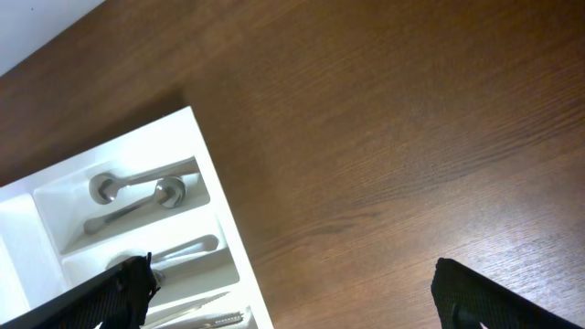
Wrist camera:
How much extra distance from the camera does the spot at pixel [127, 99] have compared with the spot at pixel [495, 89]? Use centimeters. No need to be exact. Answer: about 8 cm
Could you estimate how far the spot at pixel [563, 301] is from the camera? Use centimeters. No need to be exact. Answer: about 34 cm
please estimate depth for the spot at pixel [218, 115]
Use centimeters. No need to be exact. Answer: about 39 cm
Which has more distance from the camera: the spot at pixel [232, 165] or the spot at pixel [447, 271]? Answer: the spot at pixel [232, 165]
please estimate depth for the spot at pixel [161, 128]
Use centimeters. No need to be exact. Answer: about 35 cm
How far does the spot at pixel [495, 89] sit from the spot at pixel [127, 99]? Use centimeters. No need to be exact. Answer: about 47 cm
